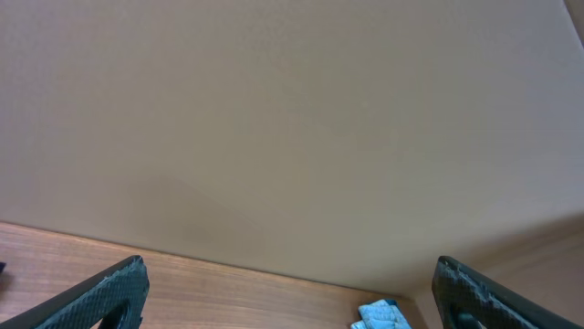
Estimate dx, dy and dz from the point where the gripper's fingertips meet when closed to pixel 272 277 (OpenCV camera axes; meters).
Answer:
(-0.051, 0.256, 0.671)

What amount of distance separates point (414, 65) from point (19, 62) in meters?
0.468

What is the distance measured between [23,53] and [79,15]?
81mm

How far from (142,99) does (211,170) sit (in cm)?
15.1

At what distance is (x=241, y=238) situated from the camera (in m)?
0.633

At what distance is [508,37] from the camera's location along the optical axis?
39.0 cm

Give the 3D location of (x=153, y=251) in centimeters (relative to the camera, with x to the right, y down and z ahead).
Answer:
(-28.9, 17.9, 61.3)

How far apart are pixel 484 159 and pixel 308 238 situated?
15.43 inches

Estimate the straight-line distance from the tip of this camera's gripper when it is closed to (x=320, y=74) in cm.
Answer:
32.7

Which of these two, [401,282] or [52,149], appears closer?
[52,149]

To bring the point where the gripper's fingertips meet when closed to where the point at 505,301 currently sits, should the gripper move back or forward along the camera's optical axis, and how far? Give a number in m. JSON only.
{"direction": "back", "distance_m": 0.030}

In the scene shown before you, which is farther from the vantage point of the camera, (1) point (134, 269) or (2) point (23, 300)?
(2) point (23, 300)

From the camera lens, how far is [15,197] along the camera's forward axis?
1.494 ft

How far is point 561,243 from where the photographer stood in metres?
0.864

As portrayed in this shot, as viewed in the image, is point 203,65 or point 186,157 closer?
point 203,65

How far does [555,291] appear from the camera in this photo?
85.0 cm

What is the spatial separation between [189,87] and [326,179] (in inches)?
11.04

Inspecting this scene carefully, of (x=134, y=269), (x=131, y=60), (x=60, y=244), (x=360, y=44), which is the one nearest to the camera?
(x=134, y=269)

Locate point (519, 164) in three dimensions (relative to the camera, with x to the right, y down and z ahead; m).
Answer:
(0.461, -0.003, 0.593)

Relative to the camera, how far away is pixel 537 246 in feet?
2.900

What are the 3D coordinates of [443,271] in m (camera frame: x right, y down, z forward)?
(0.046, 0.032, 0.089)

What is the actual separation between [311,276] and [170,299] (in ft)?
1.284

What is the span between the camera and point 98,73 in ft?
1.114

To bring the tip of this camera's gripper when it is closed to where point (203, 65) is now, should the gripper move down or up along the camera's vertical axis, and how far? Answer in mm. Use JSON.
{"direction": "up", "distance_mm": 153}

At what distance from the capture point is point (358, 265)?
81.7cm

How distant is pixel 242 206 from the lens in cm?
55.3

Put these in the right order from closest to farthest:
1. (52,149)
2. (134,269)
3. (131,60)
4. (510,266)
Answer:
(134,269) < (131,60) < (52,149) < (510,266)
